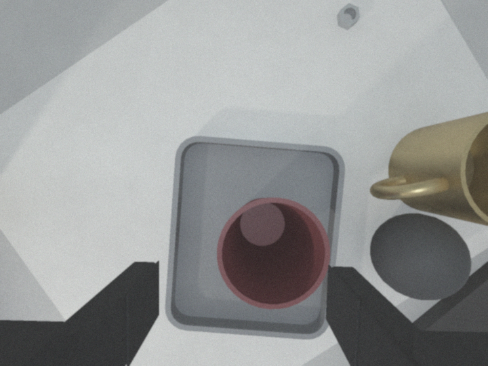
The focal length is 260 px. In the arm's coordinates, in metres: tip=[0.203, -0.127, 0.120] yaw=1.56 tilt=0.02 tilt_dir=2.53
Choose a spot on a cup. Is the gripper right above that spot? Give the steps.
Cup: at (273, 253)
Going straight down, the gripper lands at: (242, 225)
Gap right in the image ≈ 0.026 m
Gap up in the image ≈ -0.020 m
Image right, in the arm's axes = (cos(yaw), sin(yaw)) = (cos(1.56), sin(1.56)) = (0.011, 1.000)
Image up, in the arm's axes = (-sin(yaw), cos(yaw)) = (-1.000, 0.011)
Move = gap right × image right + gap up × image up = 0.026 × (0.011, 1.000) + (-0.020) × (-1.000, 0.011) = (0.020, 0.026) m
Target = tip + move = (0.203, -0.127) + (0.020, 0.026) = (0.223, -0.101) m
Length of the move = √(0.020² + 0.026²) = 0.033 m
Lined up (within 0.02 m)? 0.033 ≥ 0.02, so no
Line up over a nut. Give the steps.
Nut: at (350, 11)
Going straight down, the gripper lands at: (242, 225)
Gap right in the image ≈ 0.091 m
Gap up in the image ≈ 0.190 m
Image right, in the arm's axes = (cos(yaw), sin(yaw)) = (cos(1.56), sin(1.56)) = (0.011, 1.000)
Image up, in the arm's axes = (-sin(yaw), cos(yaw)) = (-1.000, 0.011)
Move = gap right × image right + gap up × image up = 0.091 × (0.011, 1.000) + 0.190 × (-1.000, 0.011) = (-0.189, 0.093) m
Target = tip + move = (0.203, -0.127) + (-0.189, 0.093) = (0.014, -0.034) m
Length of the move = √((-0.189)² + 0.093²) = 0.211 m
Lined up before the move (within 0.02 m)? 0.211 ≥ 0.02, so no
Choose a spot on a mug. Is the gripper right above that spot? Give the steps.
Mug: at (443, 164)
Going straight down, the gripper lands at: (242, 225)
Gap right in the image ≈ 0.133 m
Gap up in the image ≈ 0.055 m
Image right, in the arm's axes = (cos(yaw), sin(yaw)) = (cos(1.56), sin(1.56)) = (0.011, 1.000)
Image up, in the arm's axes = (-sin(yaw), cos(yaw)) = (-1.000, 0.011)
Move = gap right × image right + gap up × image up = 0.133 × (0.011, 1.000) + 0.055 × (-1.000, 0.011) = (-0.054, 0.134) m
Target = tip + move = (0.203, -0.127) + (-0.054, 0.134) = (0.149, 0.007) m
Length of the move = √((-0.054)² + 0.134²) = 0.144 m
Lined up (within 0.02 m)? 0.144 ≥ 0.02, so no
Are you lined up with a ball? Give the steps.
Ball: at (420, 256)
Going straight down, the gripper lands at: (242, 225)
Gap right in the image ≈ 0.124 m
Gap up in the image ≈ -0.008 m
Image right, in the arm's axes = (cos(yaw), sin(yaw)) = (cos(1.56), sin(1.56)) = (0.011, 1.000)
Image up, in the arm's axes = (-sin(yaw), cos(yaw)) = (-1.000, 0.011)
Move = gap right × image right + gap up × image up = 0.124 × (0.011, 1.000) + (-0.008) × (-1.000, 0.011) = (0.009, 0.124) m
Target = tip + move = (0.203, -0.127) + (0.009, 0.124) = (0.212, -0.003) m
Length of the move = √(0.009² + 0.124²) = 0.124 m
Lined up (within 0.02 m)? 0.124 ≥ 0.02, so no
